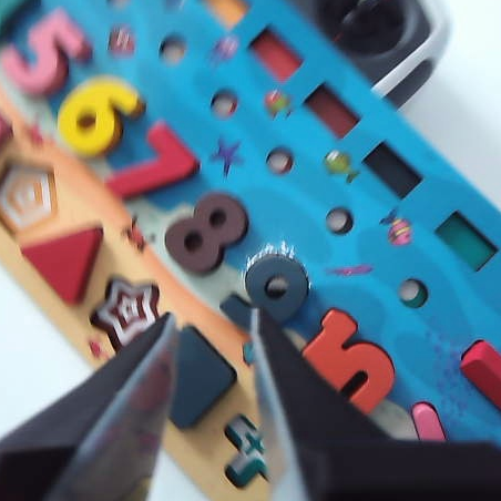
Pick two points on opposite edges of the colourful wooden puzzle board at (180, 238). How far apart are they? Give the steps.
Actual size ≈ 18.3 cm
Opposite edges: (76, 345), (350, 65)
Size in pixels = √((350 − 76)² + (345 − 65)²) = 392 px
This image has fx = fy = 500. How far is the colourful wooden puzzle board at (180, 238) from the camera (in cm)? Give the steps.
Depth = focal length × actual size / size in pixels = 500 × 18.3 / 392 = 23.3 cm
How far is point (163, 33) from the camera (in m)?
0.240
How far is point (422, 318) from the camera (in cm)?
22.5
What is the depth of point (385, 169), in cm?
23.2
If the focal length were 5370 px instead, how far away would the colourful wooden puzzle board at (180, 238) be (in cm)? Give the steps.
Depth = focal length × actual size / size in pixels = 5370 × 18.3 / 392 = 250.7 cm
